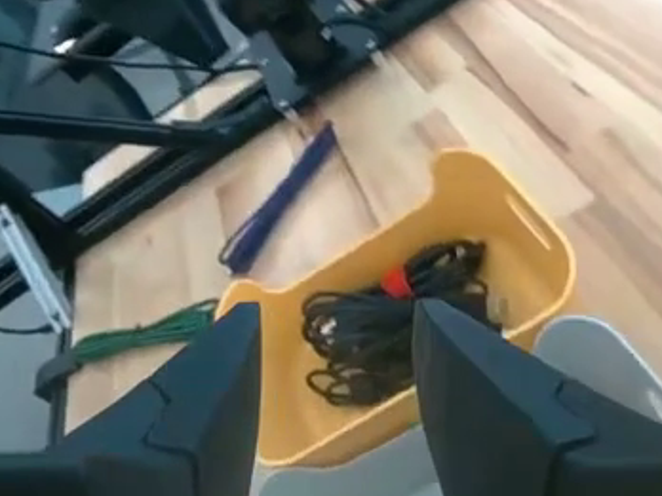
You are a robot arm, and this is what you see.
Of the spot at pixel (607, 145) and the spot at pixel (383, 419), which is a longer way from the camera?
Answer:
the spot at pixel (607, 145)
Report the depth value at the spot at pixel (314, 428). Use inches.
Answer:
16 inches
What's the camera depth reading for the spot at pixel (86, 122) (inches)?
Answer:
24 inches
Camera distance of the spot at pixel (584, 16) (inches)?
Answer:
21 inches
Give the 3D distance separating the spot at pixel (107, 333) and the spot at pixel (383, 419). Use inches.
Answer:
14 inches
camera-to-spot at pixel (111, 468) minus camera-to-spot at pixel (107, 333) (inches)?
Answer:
-21 inches
